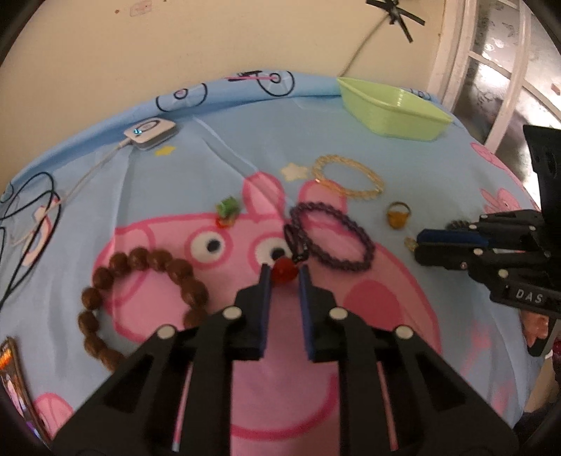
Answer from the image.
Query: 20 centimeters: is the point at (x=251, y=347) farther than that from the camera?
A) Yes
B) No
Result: B) No
